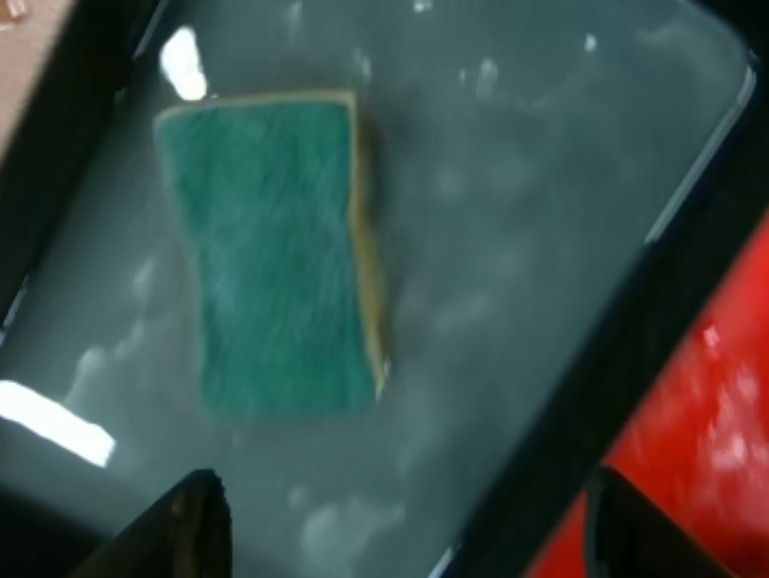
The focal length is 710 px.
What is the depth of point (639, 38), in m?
0.218
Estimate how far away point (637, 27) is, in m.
0.218
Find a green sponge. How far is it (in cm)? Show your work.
Location: (263, 159)
Endpoints: (254, 98), (291, 415)
Apparent size = √((291 - 254)² + (415 - 98)²) = 319 px
Real size ≈ 9.2 cm
Distance from the camera = focal length · real size / apparent size = 710 · 9.2 / 319 = 20.5 cm
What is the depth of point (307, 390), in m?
0.207
